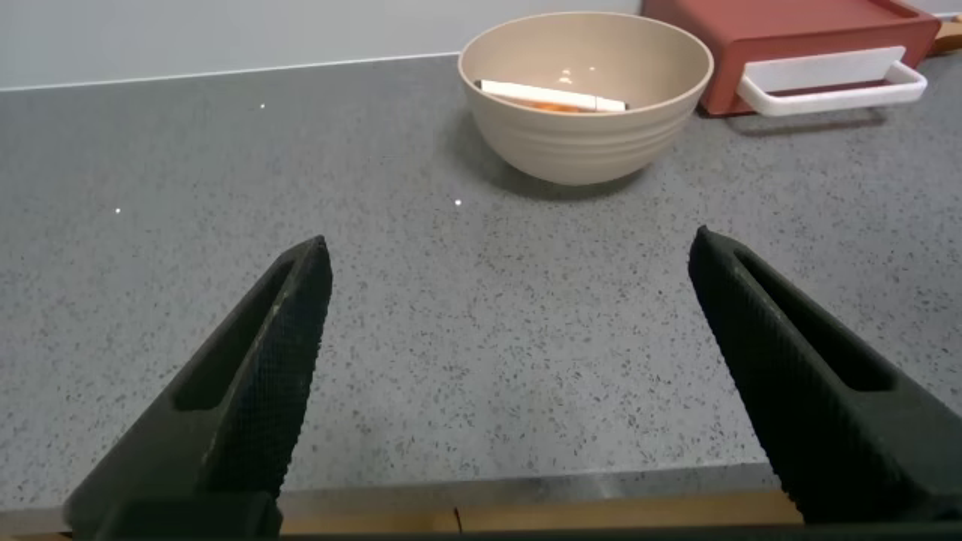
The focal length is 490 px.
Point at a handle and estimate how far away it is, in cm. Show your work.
Location: (860, 66)
Edge pixels: (738, 92), (917, 73)
Apparent size = sqrt((917 - 738)**2 + (92 - 73)**2) = 180 px
True size ~ 15.5 cm
Distance from the camera = focal length * true size / apparent size = 490 * 15.5 / 180 = 42.2 cm
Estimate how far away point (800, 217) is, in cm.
37.9
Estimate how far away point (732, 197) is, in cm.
40.0
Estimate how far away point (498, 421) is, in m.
0.276
